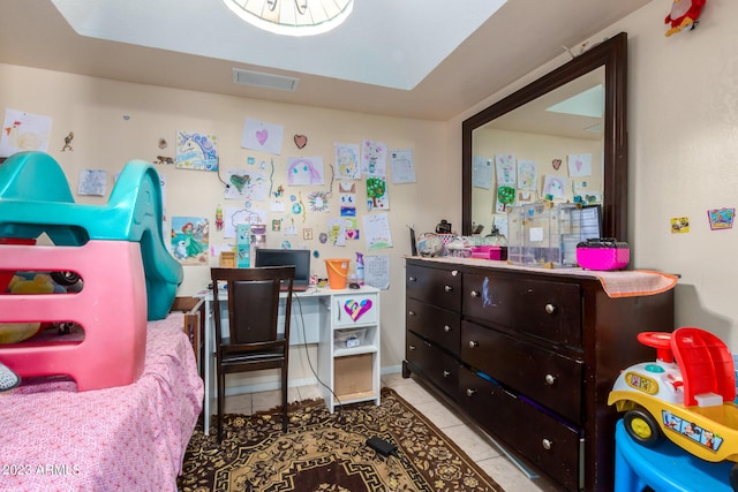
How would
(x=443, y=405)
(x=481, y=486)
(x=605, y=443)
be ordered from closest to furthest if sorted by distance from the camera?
1. (x=605, y=443)
2. (x=481, y=486)
3. (x=443, y=405)

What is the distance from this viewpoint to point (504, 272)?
1689 millimetres

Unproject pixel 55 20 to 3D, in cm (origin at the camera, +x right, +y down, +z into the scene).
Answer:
(-153, -111, 168)

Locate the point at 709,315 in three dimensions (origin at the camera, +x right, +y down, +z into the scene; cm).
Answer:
(134, 27, 134)

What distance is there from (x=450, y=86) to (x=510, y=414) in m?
2.04

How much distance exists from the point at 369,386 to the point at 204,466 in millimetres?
1066

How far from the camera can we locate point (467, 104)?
8.74 feet

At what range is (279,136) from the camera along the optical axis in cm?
260

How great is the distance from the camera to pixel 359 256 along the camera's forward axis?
110 inches

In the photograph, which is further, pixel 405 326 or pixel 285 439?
pixel 405 326

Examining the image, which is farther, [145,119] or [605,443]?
[145,119]

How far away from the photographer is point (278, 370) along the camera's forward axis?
2592 millimetres

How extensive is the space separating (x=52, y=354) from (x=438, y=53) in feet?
7.17

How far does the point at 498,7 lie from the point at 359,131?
1.43 metres

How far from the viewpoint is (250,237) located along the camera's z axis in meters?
2.52

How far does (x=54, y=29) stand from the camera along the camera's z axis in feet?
5.72

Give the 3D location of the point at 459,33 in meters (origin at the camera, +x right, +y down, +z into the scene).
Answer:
(0.48, -1.12, 1.82)

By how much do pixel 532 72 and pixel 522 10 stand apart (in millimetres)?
633

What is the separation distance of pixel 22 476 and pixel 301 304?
6.75 ft

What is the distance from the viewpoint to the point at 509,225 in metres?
2.09

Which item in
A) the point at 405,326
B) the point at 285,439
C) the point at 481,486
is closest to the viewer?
the point at 481,486

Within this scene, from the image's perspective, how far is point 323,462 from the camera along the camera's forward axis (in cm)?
170

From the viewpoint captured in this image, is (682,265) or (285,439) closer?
(682,265)
